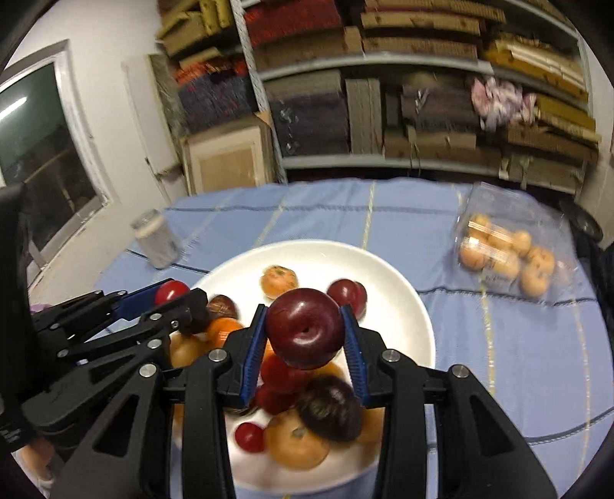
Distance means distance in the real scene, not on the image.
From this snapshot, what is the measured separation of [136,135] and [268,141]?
0.820 m

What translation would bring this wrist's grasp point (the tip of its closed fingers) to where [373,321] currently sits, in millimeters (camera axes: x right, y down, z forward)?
(65, 29, 82)

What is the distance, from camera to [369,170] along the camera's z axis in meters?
1.133

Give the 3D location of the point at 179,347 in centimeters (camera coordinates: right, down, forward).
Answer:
(-11.6, 8.9, 18.6)

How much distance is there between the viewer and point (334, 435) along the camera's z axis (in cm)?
10.7

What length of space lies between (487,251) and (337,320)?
0.236m

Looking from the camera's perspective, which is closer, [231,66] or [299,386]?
[299,386]

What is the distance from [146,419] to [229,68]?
1.741 metres

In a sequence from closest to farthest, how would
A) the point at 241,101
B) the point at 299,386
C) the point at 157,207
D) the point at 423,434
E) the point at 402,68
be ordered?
the point at 423,434 < the point at 299,386 < the point at 402,68 < the point at 241,101 < the point at 157,207

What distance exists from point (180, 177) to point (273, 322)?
160.8 centimetres

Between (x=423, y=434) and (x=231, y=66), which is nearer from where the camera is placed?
(x=423, y=434)

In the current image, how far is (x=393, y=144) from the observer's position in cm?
99.5

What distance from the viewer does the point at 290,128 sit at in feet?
3.686

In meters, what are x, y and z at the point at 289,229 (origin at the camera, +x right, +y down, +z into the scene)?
(-0.021, -0.036, 0.367)

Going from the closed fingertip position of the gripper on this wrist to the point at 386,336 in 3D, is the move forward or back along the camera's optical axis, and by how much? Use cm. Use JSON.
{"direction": "forward", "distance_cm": 6.5}

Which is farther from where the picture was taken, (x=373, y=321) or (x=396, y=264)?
(x=396, y=264)

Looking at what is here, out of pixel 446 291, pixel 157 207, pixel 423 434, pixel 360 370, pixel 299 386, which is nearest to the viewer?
pixel 423 434

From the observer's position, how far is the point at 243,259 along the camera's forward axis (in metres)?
0.279

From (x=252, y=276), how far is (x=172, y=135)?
58.15 inches

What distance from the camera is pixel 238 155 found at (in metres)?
1.173

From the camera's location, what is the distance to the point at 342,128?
104.8 cm

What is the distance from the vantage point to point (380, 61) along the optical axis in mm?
742

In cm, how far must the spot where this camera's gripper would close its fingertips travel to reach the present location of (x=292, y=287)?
11.2

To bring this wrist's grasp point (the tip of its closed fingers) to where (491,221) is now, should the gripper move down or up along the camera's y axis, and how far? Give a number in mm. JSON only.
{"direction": "up", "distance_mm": 74}

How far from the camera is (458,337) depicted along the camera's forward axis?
18.1 cm

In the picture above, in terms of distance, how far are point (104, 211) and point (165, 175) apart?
1.553ft

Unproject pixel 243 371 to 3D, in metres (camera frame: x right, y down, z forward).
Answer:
(-0.021, 0.041, 0.072)
